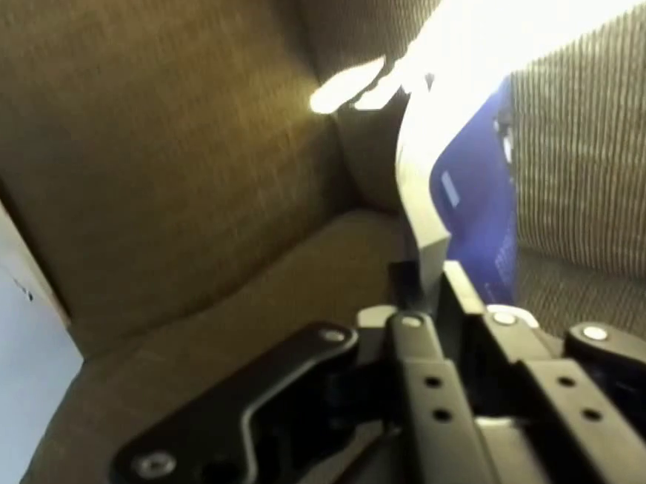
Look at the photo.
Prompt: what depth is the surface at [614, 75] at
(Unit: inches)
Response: 11.1 in

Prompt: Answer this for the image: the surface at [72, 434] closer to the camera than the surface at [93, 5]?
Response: no

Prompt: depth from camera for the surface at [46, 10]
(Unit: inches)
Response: 14.6 in

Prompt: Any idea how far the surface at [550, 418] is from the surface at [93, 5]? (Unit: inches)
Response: 15.8 in

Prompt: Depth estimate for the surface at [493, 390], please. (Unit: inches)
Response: 4.9 in

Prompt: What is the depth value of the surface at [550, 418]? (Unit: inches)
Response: 3.5 in

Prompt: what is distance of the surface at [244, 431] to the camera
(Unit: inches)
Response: 3.6 in

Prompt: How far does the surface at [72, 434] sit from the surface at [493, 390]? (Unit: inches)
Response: 23.1 in

